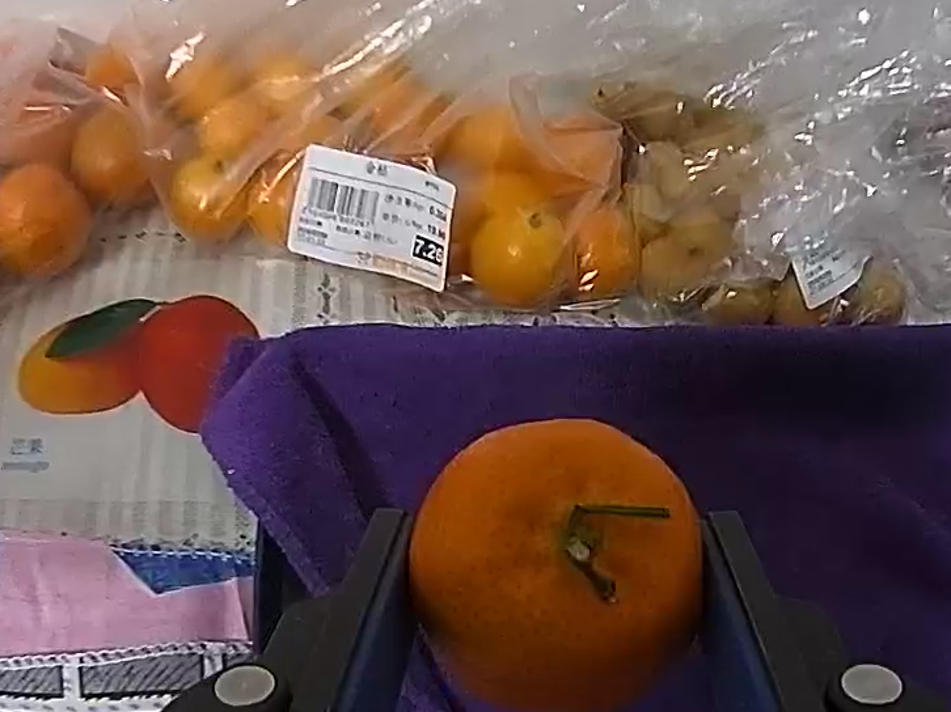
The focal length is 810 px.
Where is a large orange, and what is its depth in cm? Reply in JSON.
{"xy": [557, 538], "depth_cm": 9.5}
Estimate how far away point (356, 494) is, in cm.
20.4
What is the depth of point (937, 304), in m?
0.286
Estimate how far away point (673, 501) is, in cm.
10.3
